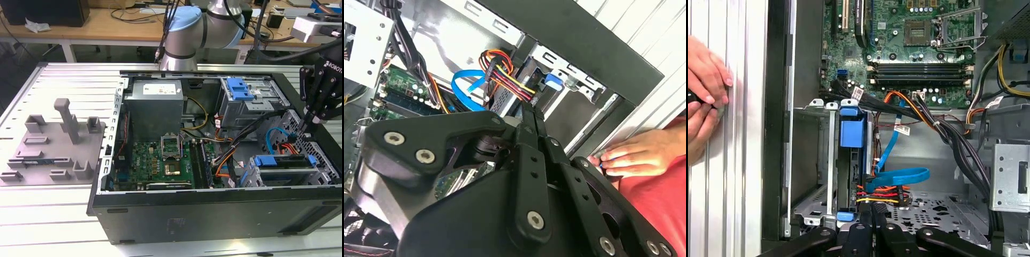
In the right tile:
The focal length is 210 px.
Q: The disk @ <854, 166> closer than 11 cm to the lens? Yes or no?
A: no
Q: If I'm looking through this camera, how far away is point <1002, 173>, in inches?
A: 7.5 in
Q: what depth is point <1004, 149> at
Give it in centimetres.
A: 18.9 cm
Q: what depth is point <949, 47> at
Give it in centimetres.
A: 33.0 cm
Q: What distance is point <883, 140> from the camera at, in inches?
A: 14.3 in
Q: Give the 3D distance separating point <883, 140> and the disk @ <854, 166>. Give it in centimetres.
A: 15.3 cm
